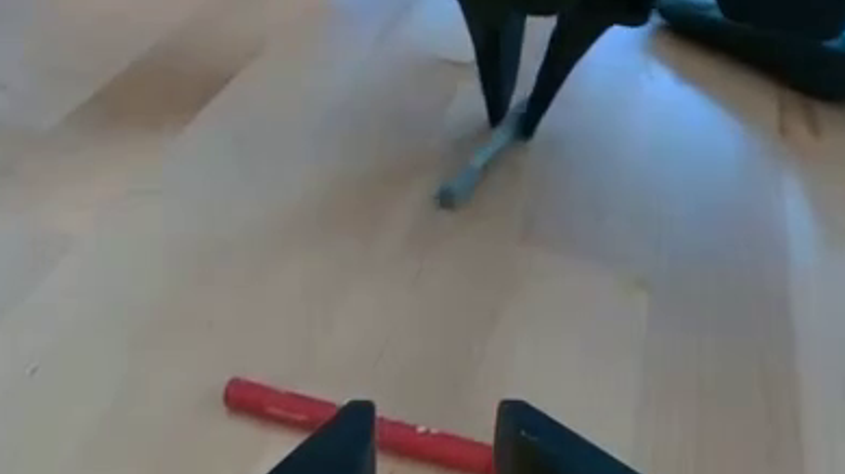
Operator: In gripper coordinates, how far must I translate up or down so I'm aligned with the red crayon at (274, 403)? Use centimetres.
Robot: 3.2 cm down
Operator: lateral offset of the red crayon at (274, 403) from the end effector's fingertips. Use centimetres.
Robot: 3.9 cm left
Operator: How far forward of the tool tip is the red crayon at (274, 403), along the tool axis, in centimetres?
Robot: around 7.6 cm
